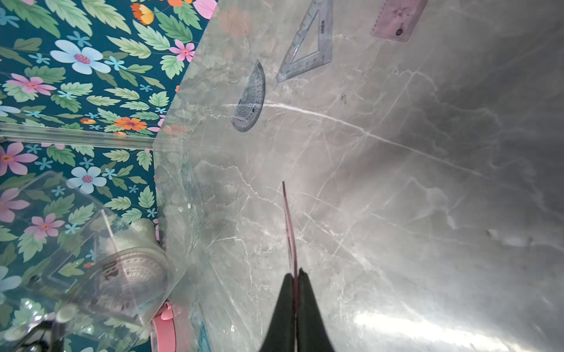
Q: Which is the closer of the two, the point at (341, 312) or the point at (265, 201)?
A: the point at (341, 312)
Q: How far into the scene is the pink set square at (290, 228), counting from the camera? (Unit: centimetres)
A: 22.6 centimeters
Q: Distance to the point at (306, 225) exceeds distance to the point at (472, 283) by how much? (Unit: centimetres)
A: 9.2 centimeters
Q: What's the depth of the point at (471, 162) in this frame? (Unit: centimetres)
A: 11.7 centimeters
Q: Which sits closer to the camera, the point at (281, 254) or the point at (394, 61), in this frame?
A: the point at (394, 61)
